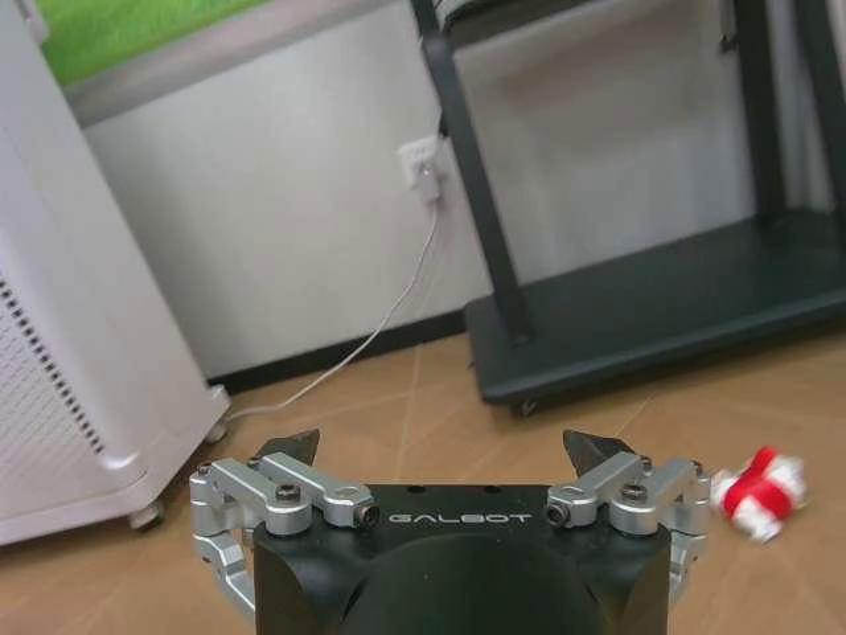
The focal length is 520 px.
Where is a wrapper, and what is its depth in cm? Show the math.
Position in the image: (756, 483)
Edges: (732, 523), (787, 457)
Apparent span = sqrt((787 - 732)^2 + (523 - 457)^2) = 86 px
Real span: about 8.4 cm
Distance from the camera = focal length * real span / apparent span = 520 * 8.4 / 86 = 50.8 cm
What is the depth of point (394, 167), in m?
1.10
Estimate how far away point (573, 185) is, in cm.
108.4
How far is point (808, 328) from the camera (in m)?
0.78
